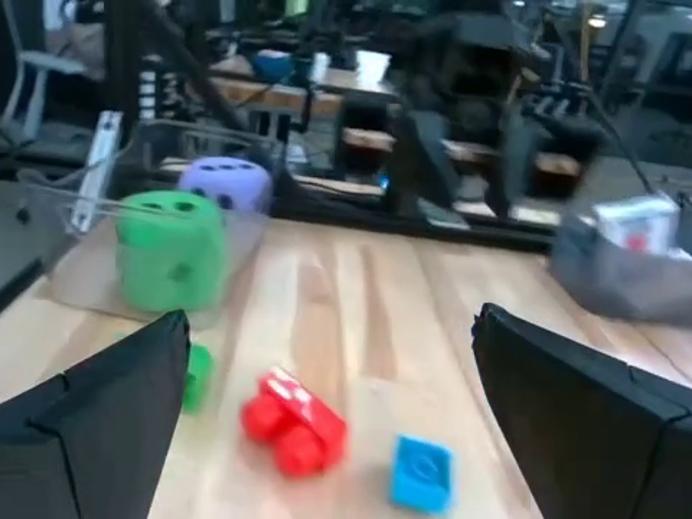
In this photo, of pixel <247, 382> and pixel <673, 52>, the one closer to the camera is pixel <247, 382>.
From the lens, pixel <381, 338> is about 16.4 inches away.
Pixel <488, 394> is at a depth of 4.1 inches.
Going straight from pixel <263, 365> to pixel <488, 394> covers 10.7 inches.
In the real scene, pixel <603, 326> and pixel <247, 382> are separated by 14.6 inches, point to point.
Seen from the camera, pixel <263, 365> lies at a depth of 14.0 inches.
Seen from the camera, pixel <603, 326> lies at a depth of 19.8 inches.
A straight line from pixel <381, 338> to pixel <673, 52> would be 203.7 inches long.
